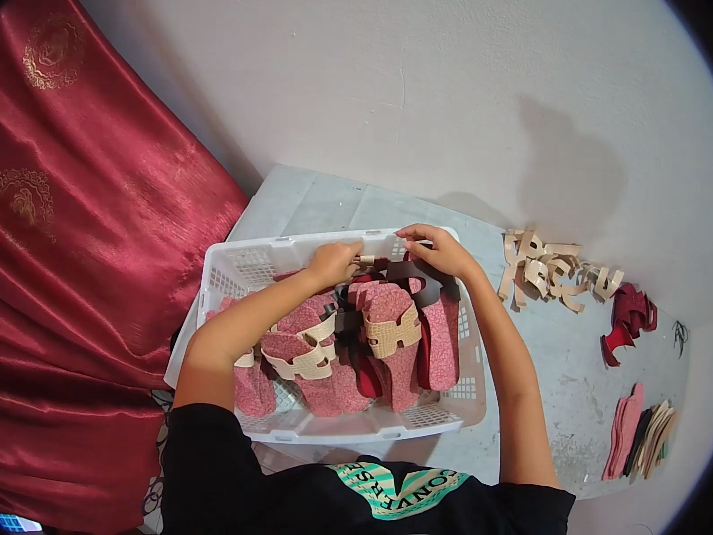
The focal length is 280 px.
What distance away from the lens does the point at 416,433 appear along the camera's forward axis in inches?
13.75

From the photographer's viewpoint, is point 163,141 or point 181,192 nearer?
point 163,141

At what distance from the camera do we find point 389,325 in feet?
1.236

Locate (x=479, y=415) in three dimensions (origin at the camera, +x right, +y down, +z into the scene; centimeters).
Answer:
(19.6, 22.8, 35.1)

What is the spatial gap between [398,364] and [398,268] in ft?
0.511

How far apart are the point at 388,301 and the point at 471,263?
0.436ft

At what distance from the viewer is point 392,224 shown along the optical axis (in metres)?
0.674

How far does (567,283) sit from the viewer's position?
59.3 cm

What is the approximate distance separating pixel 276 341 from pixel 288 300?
6.0cm

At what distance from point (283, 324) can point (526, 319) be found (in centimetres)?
55.1

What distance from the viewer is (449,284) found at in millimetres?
430

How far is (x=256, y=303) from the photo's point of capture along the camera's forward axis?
33.9 centimetres

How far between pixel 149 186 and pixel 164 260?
0.195 meters

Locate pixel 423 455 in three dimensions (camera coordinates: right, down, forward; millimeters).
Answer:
(148, 392, 464)

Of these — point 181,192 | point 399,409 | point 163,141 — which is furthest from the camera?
point 181,192

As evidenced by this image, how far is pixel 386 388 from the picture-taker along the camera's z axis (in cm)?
46.1

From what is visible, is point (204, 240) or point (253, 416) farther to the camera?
point (204, 240)

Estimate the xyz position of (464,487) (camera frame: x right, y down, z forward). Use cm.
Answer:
(12.1, 23.3, 20.5)

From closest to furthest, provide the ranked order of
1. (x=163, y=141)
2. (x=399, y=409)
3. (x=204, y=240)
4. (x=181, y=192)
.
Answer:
(x=399, y=409), (x=163, y=141), (x=181, y=192), (x=204, y=240)

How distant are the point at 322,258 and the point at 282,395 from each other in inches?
11.94

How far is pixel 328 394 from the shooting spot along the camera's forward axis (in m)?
0.427

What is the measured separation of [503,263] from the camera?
0.622 meters

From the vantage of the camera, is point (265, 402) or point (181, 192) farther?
point (181, 192)
